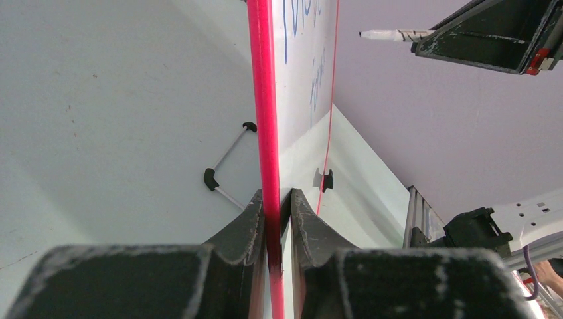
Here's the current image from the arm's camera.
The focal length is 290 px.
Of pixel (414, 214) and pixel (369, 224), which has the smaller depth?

Pixel (369, 224).

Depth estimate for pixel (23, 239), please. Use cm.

About 18.4 centimetres.

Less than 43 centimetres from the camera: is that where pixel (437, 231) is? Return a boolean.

False

